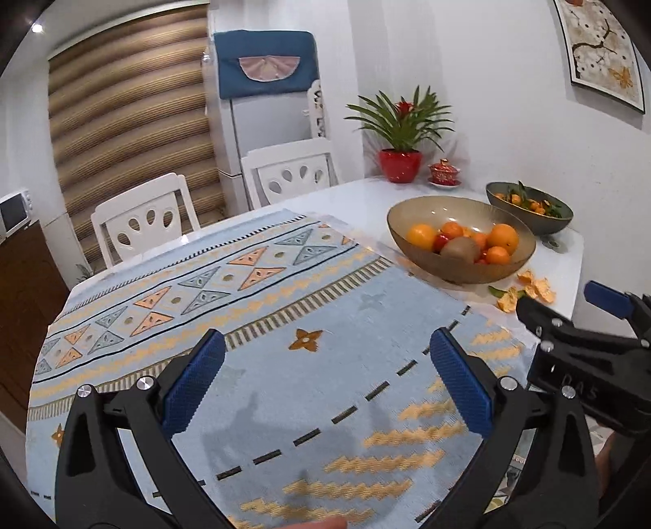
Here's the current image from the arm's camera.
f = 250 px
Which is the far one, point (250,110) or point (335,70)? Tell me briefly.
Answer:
point (250,110)
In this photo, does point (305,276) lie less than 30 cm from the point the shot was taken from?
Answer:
no
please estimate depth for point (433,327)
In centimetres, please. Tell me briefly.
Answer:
Maybe 27.4 cm.
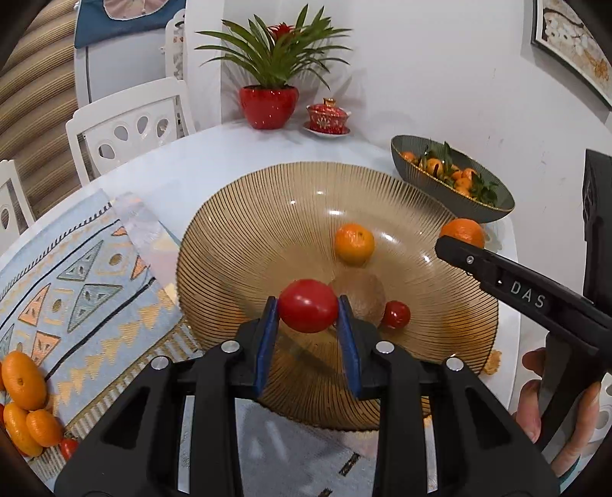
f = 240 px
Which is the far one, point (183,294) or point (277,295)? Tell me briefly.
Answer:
point (277,295)
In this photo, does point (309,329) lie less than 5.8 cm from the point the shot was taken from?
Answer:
no
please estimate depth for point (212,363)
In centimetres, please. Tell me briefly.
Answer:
Maybe 6.6 cm.
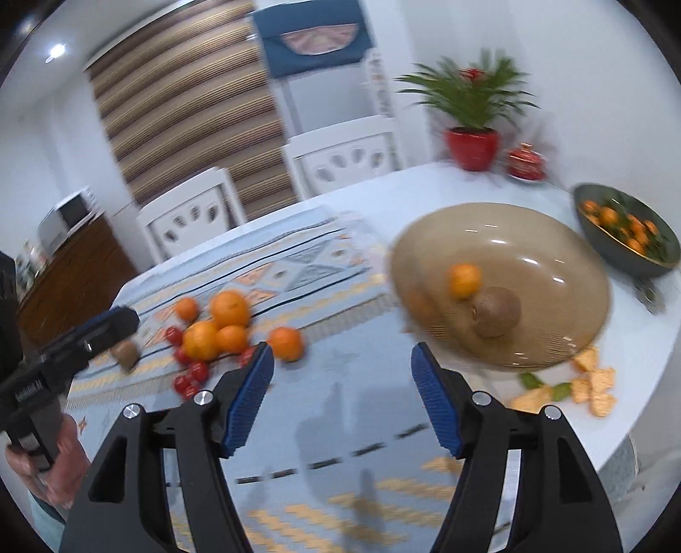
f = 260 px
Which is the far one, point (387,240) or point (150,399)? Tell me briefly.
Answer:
point (387,240)
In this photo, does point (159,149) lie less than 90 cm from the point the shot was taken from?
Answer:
no
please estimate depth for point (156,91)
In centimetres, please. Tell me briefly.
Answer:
Maybe 112.1 cm.
